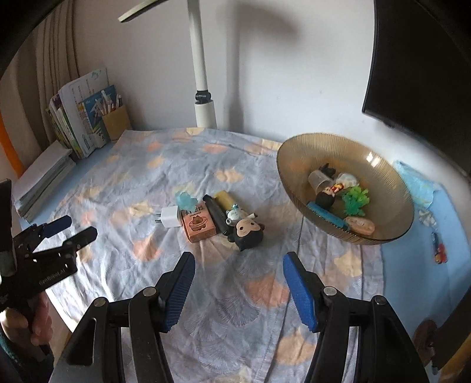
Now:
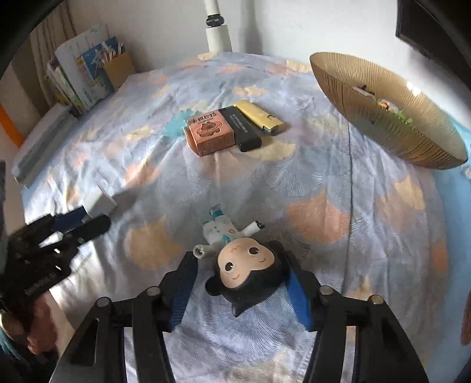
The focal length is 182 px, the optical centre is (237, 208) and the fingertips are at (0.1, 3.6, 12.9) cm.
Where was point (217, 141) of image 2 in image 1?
[204, 234]
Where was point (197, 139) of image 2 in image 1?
[189, 232]
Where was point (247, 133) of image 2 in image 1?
[224, 227]
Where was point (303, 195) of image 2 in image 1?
[258, 276]
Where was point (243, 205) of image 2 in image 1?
[219, 283]
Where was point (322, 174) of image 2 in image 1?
[273, 261]
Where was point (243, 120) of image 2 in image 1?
[222, 215]
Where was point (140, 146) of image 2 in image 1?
[142, 224]
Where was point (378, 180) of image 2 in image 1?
[319, 259]
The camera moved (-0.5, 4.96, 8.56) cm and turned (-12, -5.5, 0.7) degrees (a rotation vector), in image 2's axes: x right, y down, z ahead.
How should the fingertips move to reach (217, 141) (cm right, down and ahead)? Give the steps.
Match in image 1: (204, 234)
Lens distortion: too large to triangulate
Depth ≈ 16.8 cm
Right of the camera ≈ -1.9 cm
Down from the camera ≈ -6.6 cm
From the fingertips = (right, down, depth) - fingertips = (-1.9, -6.6, 16.8) - (0.1, 3.6, 12.9) = (-2.0, -10.2, 3.9) cm
Between the fingers? no
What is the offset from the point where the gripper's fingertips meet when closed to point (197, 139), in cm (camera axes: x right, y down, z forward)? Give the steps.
Match in image 1: (189, 232)
Lens distortion: too large to triangulate
Depth ≈ 16.5 cm
Right of the camera ≈ -3.9 cm
Down from the camera ≈ -6.7 cm
From the fingertips = (right, down, depth) - fingertips = (-3.9, -6.7, 16.5) - (0.1, 3.6, 12.9) = (-4.0, -10.3, 3.6) cm
Between the fingers? no
